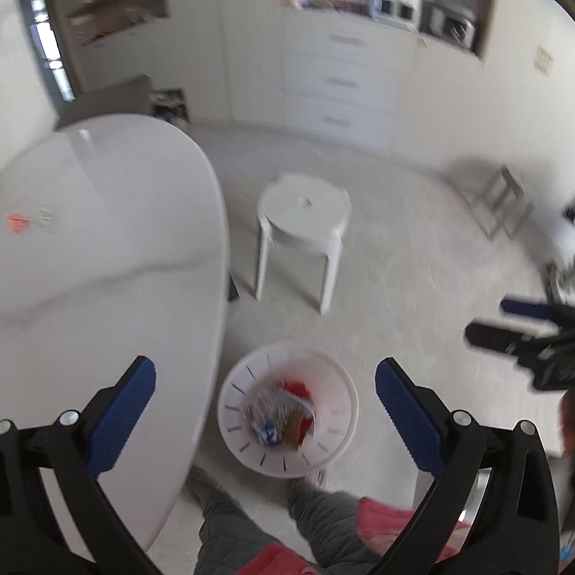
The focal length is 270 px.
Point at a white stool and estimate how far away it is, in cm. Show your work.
Position in the image: (303, 212)
Edge pixels: (261, 233), (342, 250)
Size in the image = √((342 − 261)² + (250 − 233)²) = 83 px
Real size ≈ 24.4 cm
Distance from the camera = focal length × real size ÷ size in the image = 270 × 24.4 ÷ 83 = 79.4 cm
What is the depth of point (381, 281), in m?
1.136
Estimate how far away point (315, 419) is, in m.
0.622
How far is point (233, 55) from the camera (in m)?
1.277
